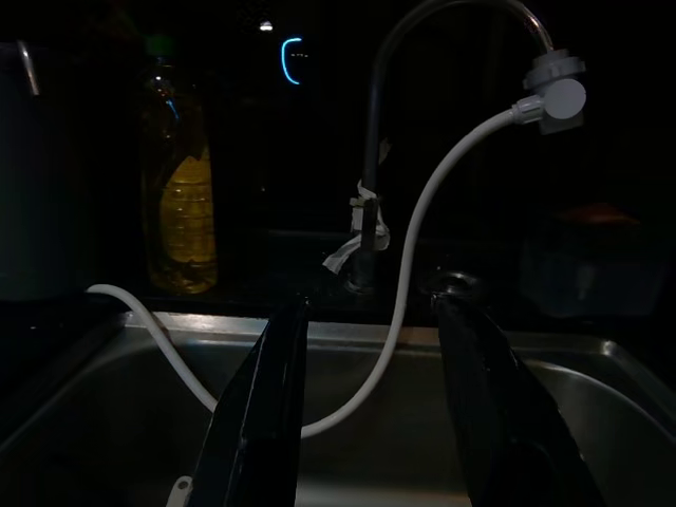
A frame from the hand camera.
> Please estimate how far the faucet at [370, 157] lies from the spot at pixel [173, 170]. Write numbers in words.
twenty centimetres
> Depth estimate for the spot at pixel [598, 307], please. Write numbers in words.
forty-five centimetres
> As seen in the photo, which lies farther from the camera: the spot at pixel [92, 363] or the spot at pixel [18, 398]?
the spot at pixel [92, 363]
